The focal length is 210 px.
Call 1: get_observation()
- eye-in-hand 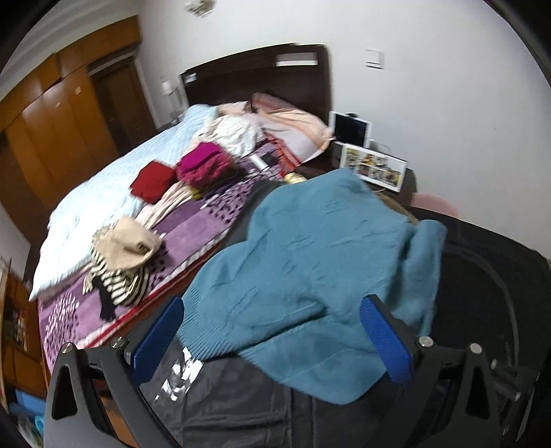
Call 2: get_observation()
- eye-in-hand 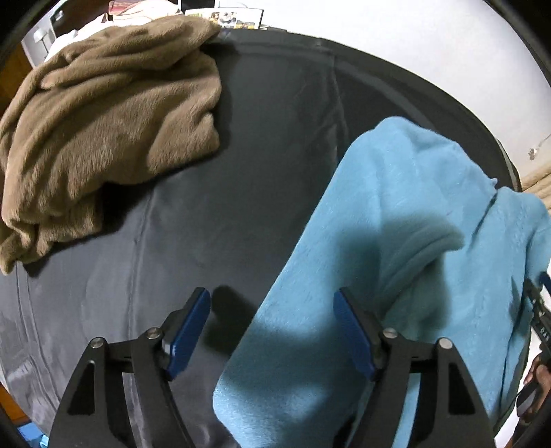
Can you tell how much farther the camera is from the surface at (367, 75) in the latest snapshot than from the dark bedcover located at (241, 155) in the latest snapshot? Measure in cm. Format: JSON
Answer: {"value_cm": 5.6}
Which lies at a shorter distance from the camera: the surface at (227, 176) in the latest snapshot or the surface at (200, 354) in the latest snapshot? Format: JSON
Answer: {"value": "surface at (200, 354) in the latest snapshot"}
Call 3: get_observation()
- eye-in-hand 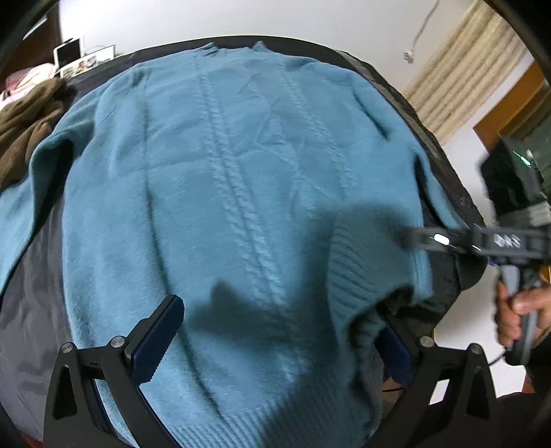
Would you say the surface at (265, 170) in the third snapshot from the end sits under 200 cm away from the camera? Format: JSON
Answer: {"value": true}
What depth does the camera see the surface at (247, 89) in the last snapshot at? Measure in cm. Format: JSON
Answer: {"value_cm": 23.7}
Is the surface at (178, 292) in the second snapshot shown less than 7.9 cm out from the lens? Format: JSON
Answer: {"value": false}
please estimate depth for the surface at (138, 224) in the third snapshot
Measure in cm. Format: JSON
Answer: {"value_cm": 15.1}
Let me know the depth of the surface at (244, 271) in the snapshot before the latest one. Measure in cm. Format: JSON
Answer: {"value_cm": 15.0}
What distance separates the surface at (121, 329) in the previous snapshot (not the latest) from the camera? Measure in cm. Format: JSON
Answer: {"value_cm": 12.6}
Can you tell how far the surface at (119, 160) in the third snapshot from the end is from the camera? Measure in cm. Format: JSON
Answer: {"value_cm": 140.9}
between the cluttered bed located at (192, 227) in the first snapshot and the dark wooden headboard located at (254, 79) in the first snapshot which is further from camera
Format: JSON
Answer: {"value": "dark wooden headboard"}
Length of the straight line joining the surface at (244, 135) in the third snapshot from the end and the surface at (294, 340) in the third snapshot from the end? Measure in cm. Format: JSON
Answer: {"value_cm": 121.0}
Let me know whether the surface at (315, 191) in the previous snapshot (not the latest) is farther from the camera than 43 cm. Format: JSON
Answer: {"value": false}
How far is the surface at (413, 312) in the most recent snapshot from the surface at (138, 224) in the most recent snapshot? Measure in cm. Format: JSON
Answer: {"value_cm": 27.3}
